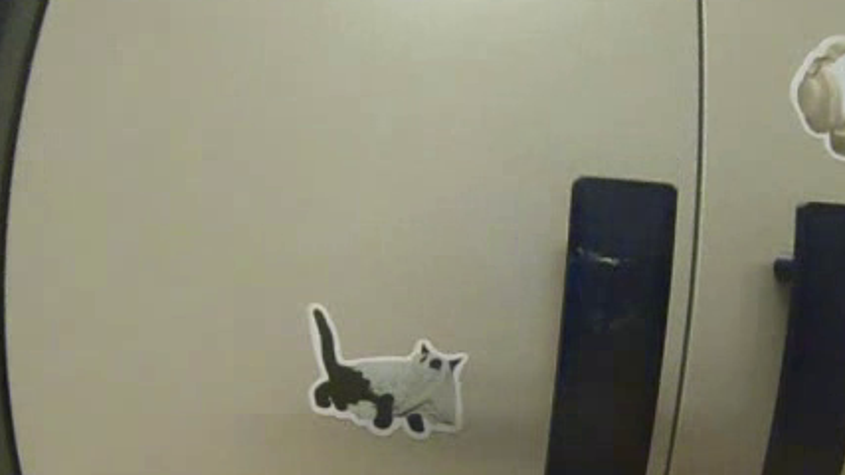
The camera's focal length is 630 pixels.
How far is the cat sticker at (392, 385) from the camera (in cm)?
19.3
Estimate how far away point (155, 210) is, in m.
0.19
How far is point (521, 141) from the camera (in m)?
0.19
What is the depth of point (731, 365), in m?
0.18
